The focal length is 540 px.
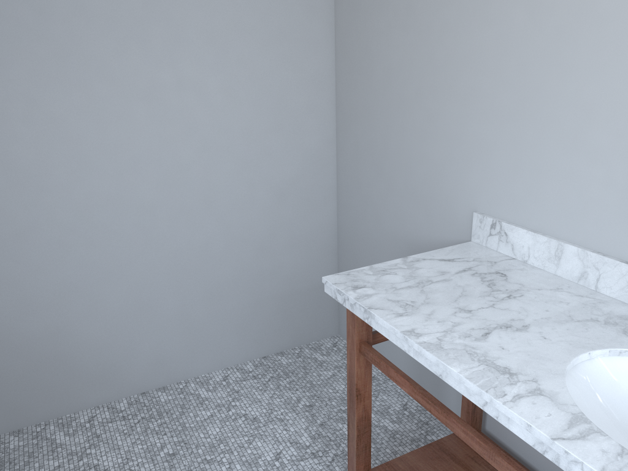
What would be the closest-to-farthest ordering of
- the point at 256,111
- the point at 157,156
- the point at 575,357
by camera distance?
1. the point at 575,357
2. the point at 157,156
3. the point at 256,111

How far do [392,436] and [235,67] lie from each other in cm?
173

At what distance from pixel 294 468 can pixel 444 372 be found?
44.6 inches

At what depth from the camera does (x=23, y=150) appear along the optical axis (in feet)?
6.89

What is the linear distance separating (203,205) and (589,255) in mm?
1620

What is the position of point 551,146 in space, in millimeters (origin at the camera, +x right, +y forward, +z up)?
(709, 1622, 264)

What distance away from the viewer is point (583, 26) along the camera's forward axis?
4.81ft

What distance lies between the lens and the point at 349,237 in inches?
110

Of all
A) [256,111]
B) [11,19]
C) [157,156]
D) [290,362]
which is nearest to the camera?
[11,19]

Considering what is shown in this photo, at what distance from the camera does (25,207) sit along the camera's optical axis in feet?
7.08

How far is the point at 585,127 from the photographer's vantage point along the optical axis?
4.96ft

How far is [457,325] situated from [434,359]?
0.17 m

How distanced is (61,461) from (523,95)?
2.20m

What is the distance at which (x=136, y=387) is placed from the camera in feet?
8.54

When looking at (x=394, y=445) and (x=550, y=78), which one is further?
(x=394, y=445)

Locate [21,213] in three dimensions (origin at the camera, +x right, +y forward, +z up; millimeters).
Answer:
(-1159, 2158, 86)

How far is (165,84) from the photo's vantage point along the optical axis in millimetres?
2279

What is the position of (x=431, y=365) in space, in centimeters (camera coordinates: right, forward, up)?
(28, 128, -30)

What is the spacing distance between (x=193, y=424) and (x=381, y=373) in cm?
94

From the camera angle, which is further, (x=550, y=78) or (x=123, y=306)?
(x=123, y=306)

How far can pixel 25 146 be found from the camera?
2.10 meters

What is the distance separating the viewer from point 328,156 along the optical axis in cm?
275

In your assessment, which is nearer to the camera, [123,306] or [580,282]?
[580,282]
